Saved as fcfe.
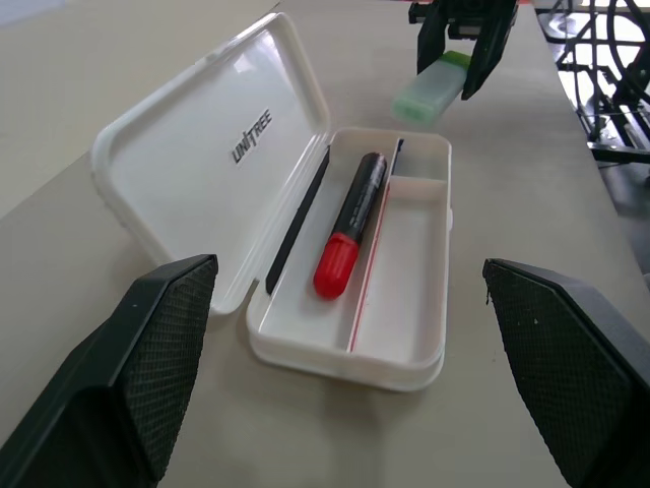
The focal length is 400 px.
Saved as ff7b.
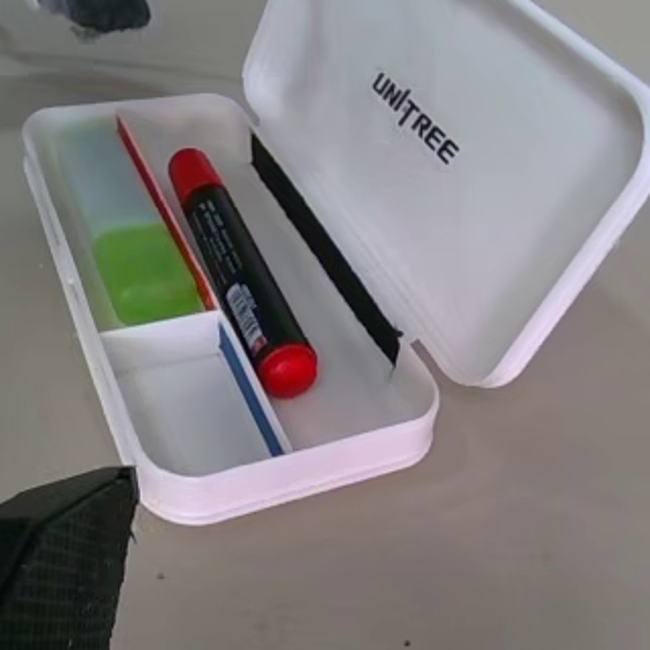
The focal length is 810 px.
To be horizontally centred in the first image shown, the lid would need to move right.
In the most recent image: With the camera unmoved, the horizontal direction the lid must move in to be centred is left.
